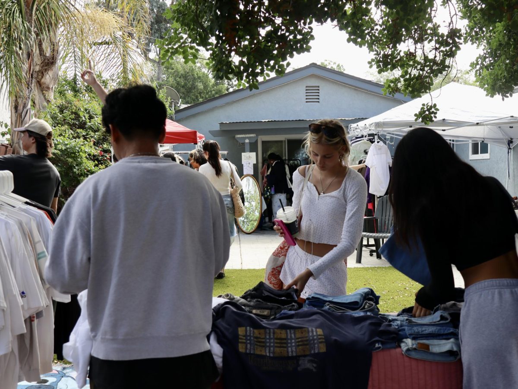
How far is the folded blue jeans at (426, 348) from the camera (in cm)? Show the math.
Endpoints: (401, 350), (460, 350)
Physical size ≈ 26.3 cm
Size in the image = 460 - 401 = 59 px
Focal length ≈ 510 px
Distance from the camera = focal length × physical size / size in the image = 510 × 26.3 / 59 = 227.3 cm
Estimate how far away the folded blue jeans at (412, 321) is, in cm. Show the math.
Endpoints: (388, 321), (450, 317)
Physical size ≈ 29.6 cm
Size in the image = √((450 - 388)² + (321 - 317)²) = 62 px
Distance from the camera = focal length × physical size / size in the image = 510 × 29.6 / 62 = 243.5 cm
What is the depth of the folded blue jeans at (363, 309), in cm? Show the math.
Endpoints: (323, 306), (379, 309)
Physical size ≈ 29.2 cm
Size in the image = √((379 - 323)² + (309 - 306)²) = 56 px
Distance from the camera = focal length × physical size / size in the image = 510 × 29.2 / 56 = 265.9 cm
